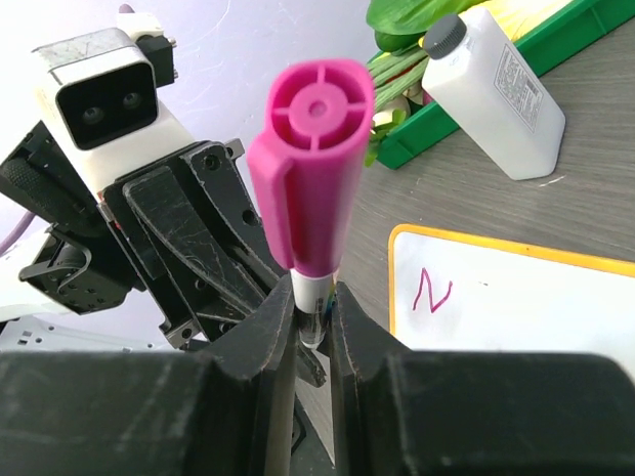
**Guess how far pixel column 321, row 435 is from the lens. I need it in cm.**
47.1 centimeters, roughly.

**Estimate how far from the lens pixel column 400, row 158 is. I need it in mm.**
I'd estimate 574 millimeters.

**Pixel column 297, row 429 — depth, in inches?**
19.8 inches or so.

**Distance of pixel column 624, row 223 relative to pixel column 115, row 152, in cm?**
I'd say 36.9 centimeters.

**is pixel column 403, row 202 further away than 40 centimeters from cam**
Yes

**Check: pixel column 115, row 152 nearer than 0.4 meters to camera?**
Yes

